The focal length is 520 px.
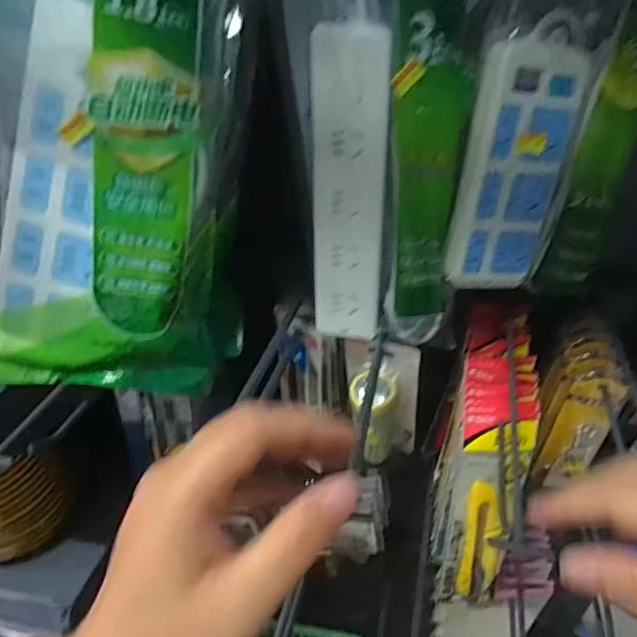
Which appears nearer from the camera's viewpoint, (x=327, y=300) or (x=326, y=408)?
(x=327, y=300)

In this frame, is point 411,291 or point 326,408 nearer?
point 411,291

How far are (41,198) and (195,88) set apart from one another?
0.123m

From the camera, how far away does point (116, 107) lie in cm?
36.8

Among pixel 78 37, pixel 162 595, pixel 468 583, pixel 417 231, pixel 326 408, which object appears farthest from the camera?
pixel 326 408

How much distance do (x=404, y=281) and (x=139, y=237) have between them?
197 mm

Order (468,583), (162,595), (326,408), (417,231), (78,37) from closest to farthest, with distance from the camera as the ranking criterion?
1. (162,595)
2. (78,37)
3. (417,231)
4. (468,583)
5. (326,408)

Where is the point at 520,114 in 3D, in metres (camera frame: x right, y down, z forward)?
(0.136, -0.133, 0.361)

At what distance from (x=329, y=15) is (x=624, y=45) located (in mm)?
190

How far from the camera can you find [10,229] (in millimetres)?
376

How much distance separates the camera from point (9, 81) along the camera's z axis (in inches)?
14.33

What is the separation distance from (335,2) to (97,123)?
17.0 centimetres

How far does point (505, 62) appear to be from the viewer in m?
0.349

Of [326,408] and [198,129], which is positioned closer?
[198,129]

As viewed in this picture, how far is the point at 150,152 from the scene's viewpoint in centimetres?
37.6

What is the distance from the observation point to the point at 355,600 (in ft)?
4.475

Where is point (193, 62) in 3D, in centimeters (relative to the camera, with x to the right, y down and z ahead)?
(-7.8, -16.0, 37.3)

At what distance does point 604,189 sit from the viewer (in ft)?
1.288

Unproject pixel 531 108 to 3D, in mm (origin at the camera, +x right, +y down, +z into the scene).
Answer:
(143, -137, 361)

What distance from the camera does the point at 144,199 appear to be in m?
0.379

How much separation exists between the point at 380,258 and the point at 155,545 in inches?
12.11

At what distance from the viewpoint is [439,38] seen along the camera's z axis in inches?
14.24

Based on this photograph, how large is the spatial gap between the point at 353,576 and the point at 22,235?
4.290ft
